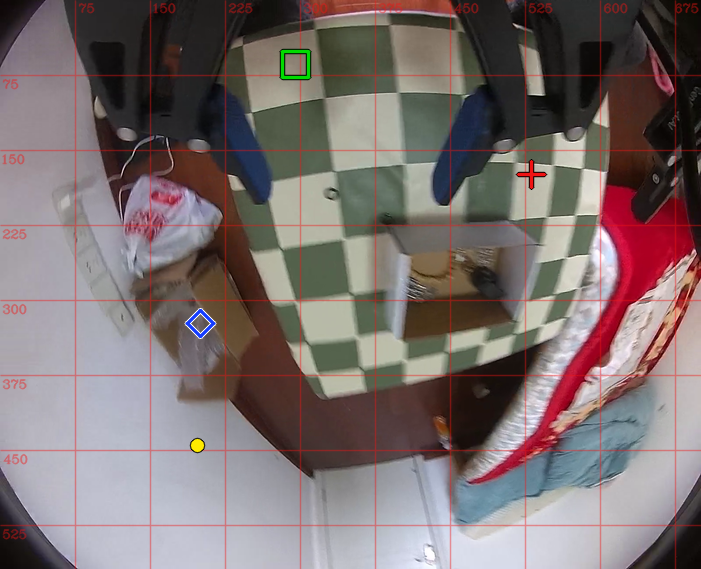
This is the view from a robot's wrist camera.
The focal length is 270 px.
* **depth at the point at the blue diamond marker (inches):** 31
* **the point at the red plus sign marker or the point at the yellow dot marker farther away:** point at the yellow dot marker
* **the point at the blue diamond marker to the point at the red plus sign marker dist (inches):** 37
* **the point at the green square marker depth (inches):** 8
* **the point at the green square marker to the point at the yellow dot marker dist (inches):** 44
